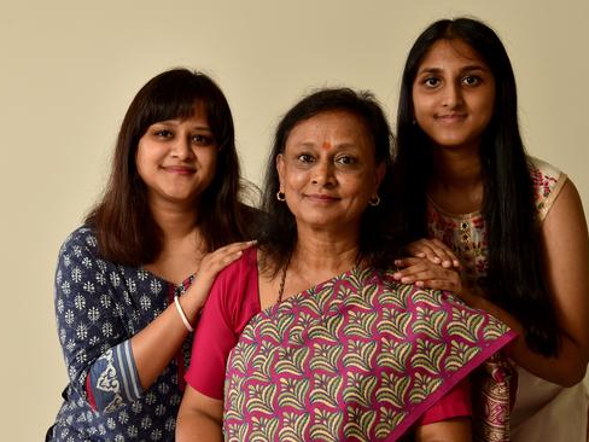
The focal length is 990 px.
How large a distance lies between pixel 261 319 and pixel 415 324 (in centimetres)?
33

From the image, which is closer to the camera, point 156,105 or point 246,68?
point 156,105

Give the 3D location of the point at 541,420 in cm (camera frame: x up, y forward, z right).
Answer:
(-54, 269, 66)

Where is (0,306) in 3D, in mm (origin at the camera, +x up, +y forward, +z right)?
(-332, 3839, -1147)

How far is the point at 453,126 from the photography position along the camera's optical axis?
7.78ft

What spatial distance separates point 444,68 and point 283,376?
85 cm

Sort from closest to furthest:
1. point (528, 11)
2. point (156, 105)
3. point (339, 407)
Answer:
point (339, 407) < point (156, 105) < point (528, 11)

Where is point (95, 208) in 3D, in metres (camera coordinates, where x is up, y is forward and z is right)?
(0.03, 2.69, -0.54)

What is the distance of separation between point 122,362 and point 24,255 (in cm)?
159

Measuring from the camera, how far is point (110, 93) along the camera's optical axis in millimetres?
3743

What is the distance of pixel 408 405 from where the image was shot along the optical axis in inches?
80.3

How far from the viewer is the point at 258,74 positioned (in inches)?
145

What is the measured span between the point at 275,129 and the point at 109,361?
69 cm

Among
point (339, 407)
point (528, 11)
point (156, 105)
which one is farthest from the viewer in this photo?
point (528, 11)

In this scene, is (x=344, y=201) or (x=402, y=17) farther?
(x=402, y=17)

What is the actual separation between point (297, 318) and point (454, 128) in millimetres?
627

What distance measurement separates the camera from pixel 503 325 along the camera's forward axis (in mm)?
2078

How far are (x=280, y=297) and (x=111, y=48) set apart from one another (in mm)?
1885

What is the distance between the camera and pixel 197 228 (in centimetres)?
260

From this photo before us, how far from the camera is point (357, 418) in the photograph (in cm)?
202

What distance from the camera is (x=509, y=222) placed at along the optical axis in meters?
2.41

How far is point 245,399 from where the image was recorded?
207 cm

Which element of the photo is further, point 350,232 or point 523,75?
point 523,75
